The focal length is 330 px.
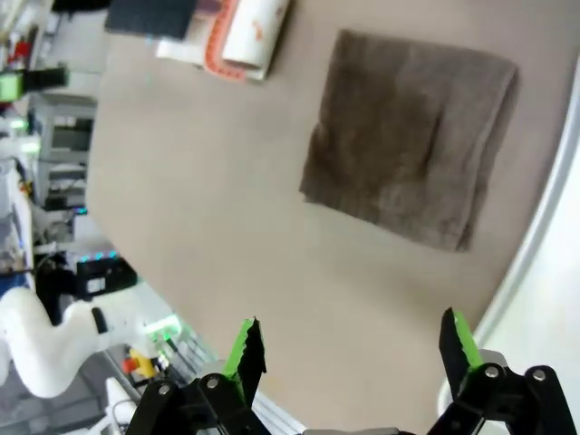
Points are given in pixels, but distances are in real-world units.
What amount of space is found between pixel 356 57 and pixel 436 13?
84mm

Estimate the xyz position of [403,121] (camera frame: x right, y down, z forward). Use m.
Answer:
(0.093, -0.083, 0.241)

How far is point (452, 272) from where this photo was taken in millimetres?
238

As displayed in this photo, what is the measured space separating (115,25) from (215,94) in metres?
0.16

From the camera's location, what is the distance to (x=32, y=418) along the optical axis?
5.925 ft

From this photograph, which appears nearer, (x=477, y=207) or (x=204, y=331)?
(x=477, y=207)

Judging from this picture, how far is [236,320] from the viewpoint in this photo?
390mm

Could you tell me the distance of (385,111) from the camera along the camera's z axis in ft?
0.81

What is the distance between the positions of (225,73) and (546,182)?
0.977 ft

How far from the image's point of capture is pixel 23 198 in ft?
5.28

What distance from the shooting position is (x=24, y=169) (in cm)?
158.4

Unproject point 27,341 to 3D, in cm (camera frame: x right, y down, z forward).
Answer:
(-44.5, 19.6, 42.2)

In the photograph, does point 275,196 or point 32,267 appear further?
point 32,267

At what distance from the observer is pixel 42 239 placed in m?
1.70

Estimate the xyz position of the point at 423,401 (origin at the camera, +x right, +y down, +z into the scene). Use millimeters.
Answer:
(127, 159, 257)

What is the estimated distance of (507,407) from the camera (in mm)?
71

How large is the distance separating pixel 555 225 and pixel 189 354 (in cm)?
69.6

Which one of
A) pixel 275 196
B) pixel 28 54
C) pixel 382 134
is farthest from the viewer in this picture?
pixel 28 54

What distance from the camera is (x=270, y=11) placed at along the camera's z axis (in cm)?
27.0

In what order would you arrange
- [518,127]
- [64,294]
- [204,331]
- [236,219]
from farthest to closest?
1. [64,294]
2. [204,331]
3. [236,219]
4. [518,127]

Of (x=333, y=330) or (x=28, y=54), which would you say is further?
(x=28, y=54)

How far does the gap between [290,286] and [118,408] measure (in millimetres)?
783

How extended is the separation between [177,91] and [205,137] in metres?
0.10
